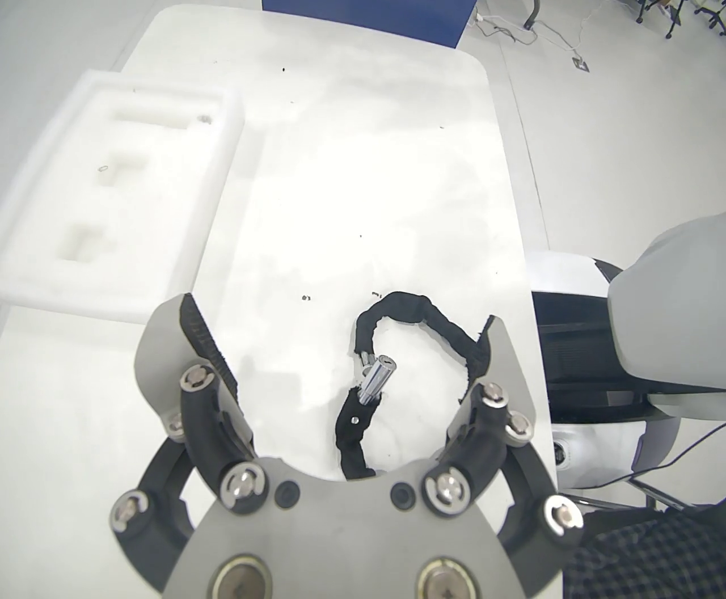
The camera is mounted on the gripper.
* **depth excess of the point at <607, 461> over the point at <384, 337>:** 25.1 centimeters
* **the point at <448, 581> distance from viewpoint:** 4.6 centimeters
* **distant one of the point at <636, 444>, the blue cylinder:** No blue cylinder visible
